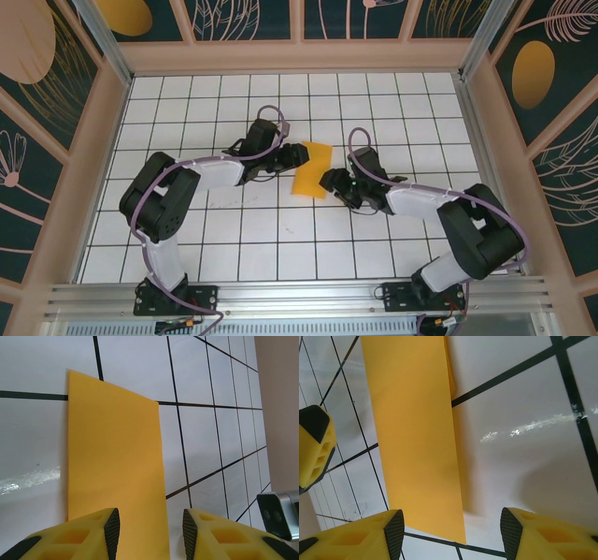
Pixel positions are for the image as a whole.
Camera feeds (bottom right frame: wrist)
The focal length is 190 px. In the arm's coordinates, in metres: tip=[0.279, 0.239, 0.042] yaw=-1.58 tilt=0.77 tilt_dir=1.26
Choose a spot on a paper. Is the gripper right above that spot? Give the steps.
Paper: at (413, 429)
Going straight down, the gripper lands at: (485, 495)
Offset right in the picture ≈ -0.062 m
Offset up in the picture ≈ 0.036 m
Picture right, in the arm's axes = (cos(yaw), sin(yaw)) = (cos(-1.58), sin(-1.58)) = (-0.009, -1.000)
Picture up, in the arm's axes = (-sin(yaw), cos(yaw)) = (1.000, -0.009)
Move = offset right * picture right + offset up * picture up = -0.062 * (-0.009, -1.000) + 0.036 * (1.000, -0.009) = (0.037, 0.062) m
New position = tip + move = (0.279, 0.239) + (0.037, 0.062) = (0.316, 0.301) m
Distance to move = sqrt(0.037^2 + 0.062^2) = 0.072 m
Lined up (within 0.02 m)? 0.072 >= 0.02, so no
